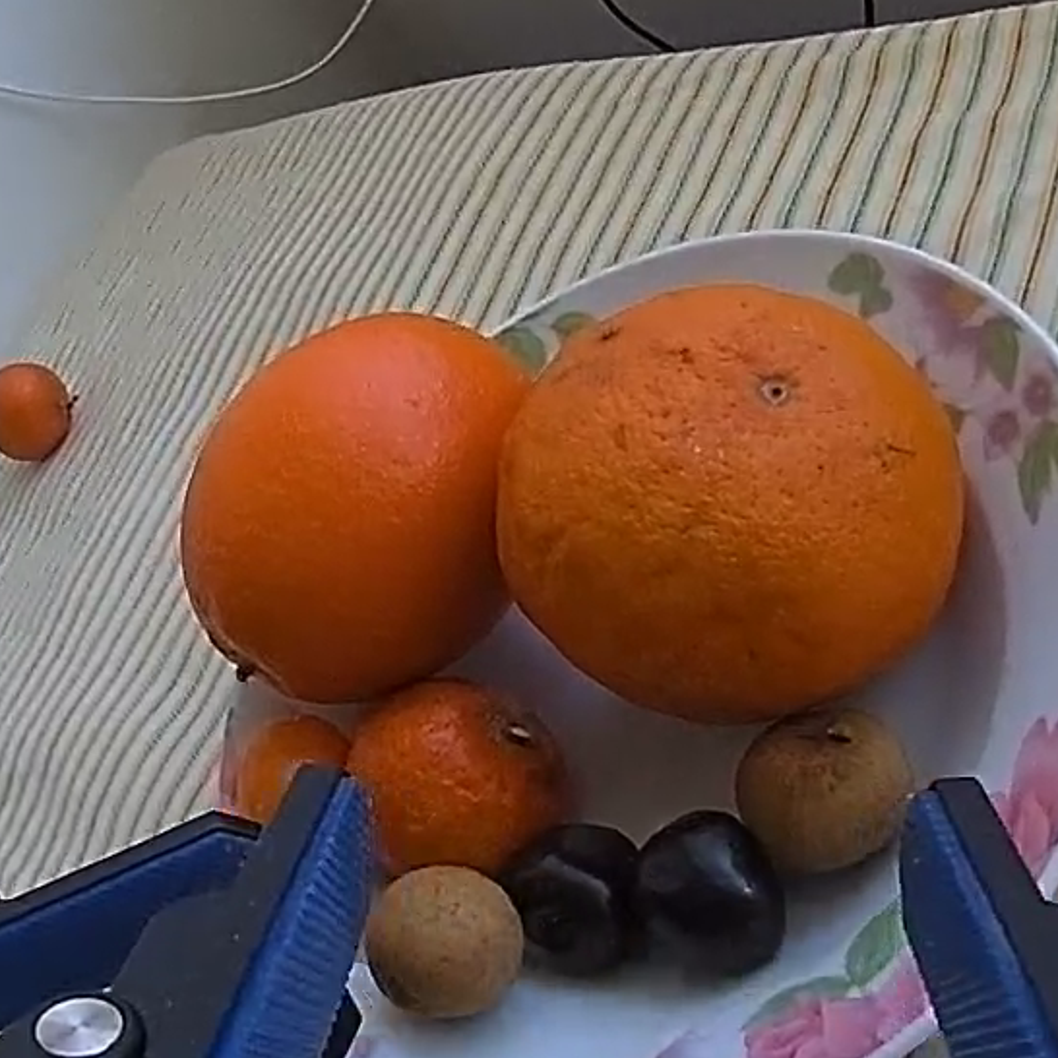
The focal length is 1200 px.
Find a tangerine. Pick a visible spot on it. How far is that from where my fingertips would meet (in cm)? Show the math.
Where the fingertips would meet: at (634, 823), depth ≈ 12.9 cm
Tangerine: at (343, 491), depth ≈ 19.6 cm
Forward = object depth − fingertip depth = 19.6 − 12.9 = 6.7 cm
Right of the fingertips ≈ -4.8 cm
Down from the fingertips ≈ -3.7 cm
Straight-line distance = √(forward² + right² + down²) = √(6.7² + (-4.8)² + (-3.7)²) = 9.0 cm
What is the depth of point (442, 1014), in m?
0.179
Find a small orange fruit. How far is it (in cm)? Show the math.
Location: (462, 779)
Edges: (422, 685), (498, 869)
Span in the image = √((498 − 422)² + (869 − 685)²) = 199 px
Actual span ≈ 3.5 cm
Depth = focal length × actual span ÷ span in the image = 1200 × 3.5 ÷ 199 = 21.1 cm
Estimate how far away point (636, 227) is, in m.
0.314
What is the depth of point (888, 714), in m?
0.188
